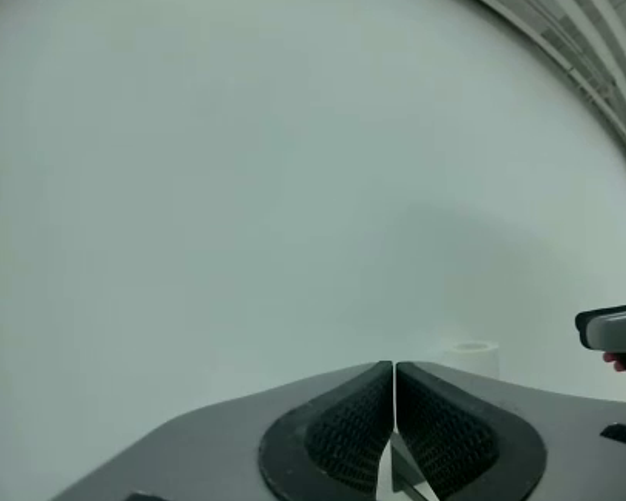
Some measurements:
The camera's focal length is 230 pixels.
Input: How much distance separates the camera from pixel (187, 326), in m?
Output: 0.214
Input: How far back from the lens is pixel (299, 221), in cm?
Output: 25.2
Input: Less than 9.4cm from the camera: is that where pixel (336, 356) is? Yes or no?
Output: no
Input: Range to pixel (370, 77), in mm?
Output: 322
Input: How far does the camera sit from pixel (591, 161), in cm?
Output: 49.6
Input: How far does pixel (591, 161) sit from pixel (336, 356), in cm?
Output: 127.1
